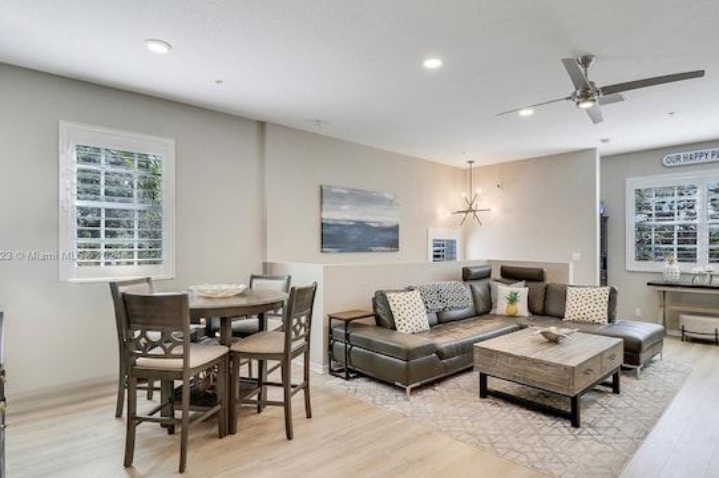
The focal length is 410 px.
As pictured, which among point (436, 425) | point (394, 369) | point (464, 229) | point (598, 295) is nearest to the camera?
point (436, 425)

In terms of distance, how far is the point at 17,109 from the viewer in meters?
3.63

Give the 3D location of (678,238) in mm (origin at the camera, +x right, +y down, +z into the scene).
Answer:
(4886, -7, 6061)

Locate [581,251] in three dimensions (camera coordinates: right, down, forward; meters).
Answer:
(3.46, 0.20, 6.22)

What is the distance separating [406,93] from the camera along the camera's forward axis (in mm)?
4073

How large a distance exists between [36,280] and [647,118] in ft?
21.5

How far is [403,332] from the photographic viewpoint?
413 cm

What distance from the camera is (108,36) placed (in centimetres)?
303

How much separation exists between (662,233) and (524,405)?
186 inches

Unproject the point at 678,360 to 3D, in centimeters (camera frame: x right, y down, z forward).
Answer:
(379, 144, 463)

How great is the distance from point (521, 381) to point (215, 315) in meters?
2.39

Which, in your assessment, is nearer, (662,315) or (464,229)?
(662,315)

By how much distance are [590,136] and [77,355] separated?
6465 millimetres

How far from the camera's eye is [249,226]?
504 cm

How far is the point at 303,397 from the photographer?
11.7 feet

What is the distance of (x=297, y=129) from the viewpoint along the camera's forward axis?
547cm

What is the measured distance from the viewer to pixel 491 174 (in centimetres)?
749

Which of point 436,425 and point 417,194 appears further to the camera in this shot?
point 417,194

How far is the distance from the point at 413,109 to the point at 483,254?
3878 mm

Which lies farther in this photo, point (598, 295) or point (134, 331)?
point (598, 295)

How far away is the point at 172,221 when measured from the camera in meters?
4.41

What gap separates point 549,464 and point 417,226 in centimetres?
493

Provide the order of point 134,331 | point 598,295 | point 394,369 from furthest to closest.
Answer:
point 598,295, point 394,369, point 134,331
